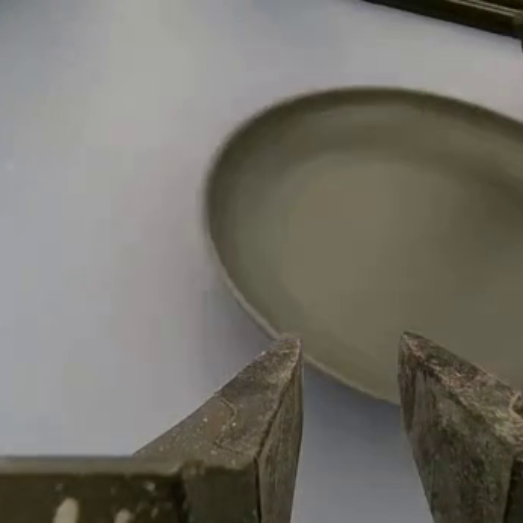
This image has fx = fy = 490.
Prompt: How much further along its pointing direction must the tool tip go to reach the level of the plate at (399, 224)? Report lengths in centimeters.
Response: 15.4 centimeters

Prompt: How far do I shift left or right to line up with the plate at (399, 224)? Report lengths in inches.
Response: right: 1.5 inches

